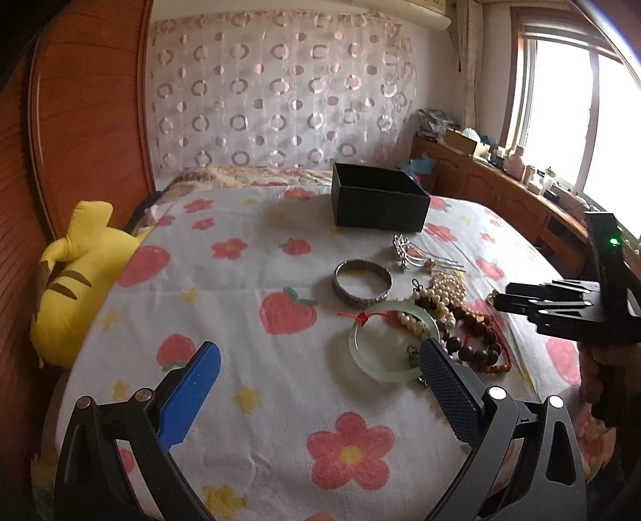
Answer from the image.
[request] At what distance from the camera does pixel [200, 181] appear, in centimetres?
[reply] around 107.6 centimetres
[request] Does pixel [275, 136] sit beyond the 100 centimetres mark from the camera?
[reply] yes
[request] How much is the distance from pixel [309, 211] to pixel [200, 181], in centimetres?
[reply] around 99.6 centimetres
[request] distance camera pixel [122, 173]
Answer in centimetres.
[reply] around 71.1 centimetres
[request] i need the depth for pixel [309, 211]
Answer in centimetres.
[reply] around 35.7 centimetres
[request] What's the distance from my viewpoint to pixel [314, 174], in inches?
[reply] around 51.7 inches
